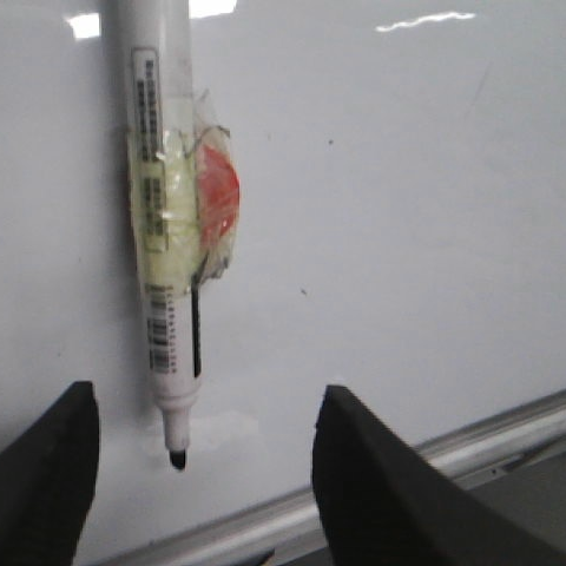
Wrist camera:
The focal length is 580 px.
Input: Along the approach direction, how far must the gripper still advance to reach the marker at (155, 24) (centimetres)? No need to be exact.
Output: The marker at (155, 24) is 4 cm ahead.
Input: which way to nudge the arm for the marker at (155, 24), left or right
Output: From what I can see, left.
